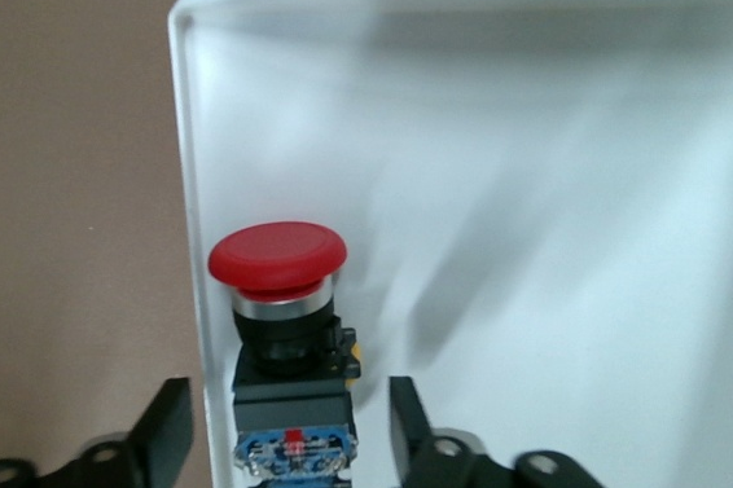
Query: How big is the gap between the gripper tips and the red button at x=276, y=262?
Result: 47 mm
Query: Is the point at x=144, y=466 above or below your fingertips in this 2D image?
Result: below
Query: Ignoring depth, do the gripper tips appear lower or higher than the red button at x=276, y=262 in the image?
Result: lower
